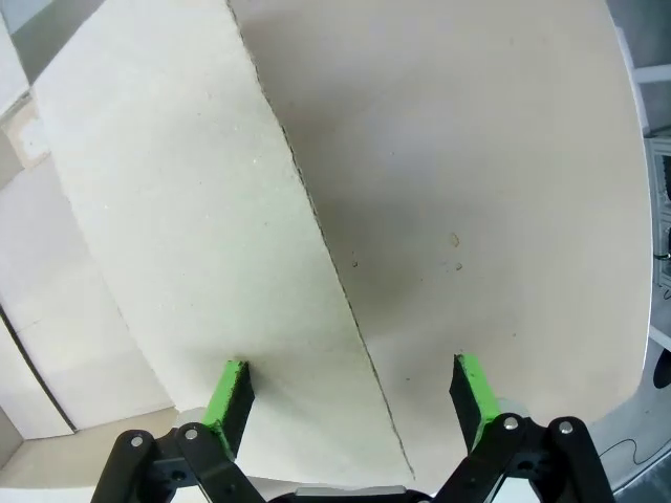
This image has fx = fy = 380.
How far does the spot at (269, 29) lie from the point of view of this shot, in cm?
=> Estimated at 22.4 cm.
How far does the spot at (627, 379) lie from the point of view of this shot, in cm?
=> I'd say 33.8 cm.
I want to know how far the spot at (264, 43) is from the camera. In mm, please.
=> Maybe 227 mm.
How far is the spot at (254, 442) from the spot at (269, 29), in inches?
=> It's about 10.0 in.
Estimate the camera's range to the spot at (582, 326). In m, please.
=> I'd say 0.308 m.
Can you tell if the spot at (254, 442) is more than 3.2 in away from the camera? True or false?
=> true
